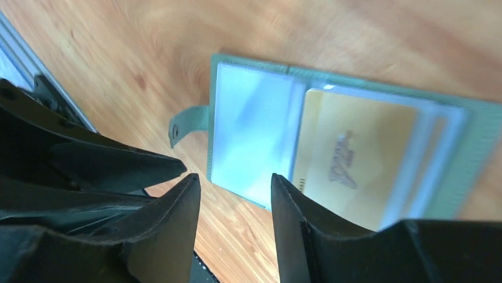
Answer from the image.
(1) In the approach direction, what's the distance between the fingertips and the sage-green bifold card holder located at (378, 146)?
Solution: Roughly 0.3 in ahead of the tips.
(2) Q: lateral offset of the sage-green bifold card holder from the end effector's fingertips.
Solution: Roughly 3.2 in right for the sage-green bifold card holder.
